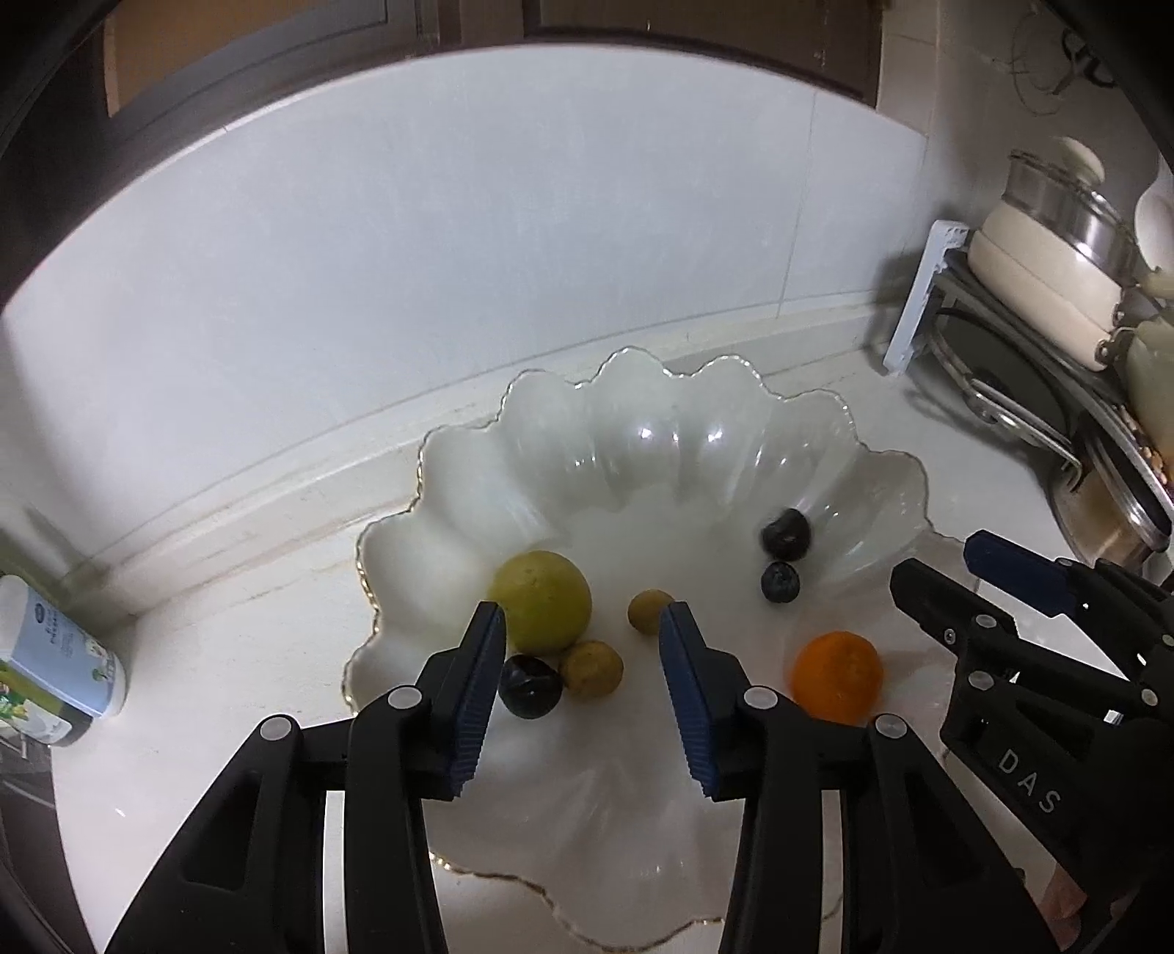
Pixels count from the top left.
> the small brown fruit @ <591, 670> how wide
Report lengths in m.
0.026 m
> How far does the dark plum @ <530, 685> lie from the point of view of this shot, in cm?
17.5 cm
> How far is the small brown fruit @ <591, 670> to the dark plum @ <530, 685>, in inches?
1.0 in
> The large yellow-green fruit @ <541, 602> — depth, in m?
0.184 m
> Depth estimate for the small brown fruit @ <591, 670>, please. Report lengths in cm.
18.0 cm
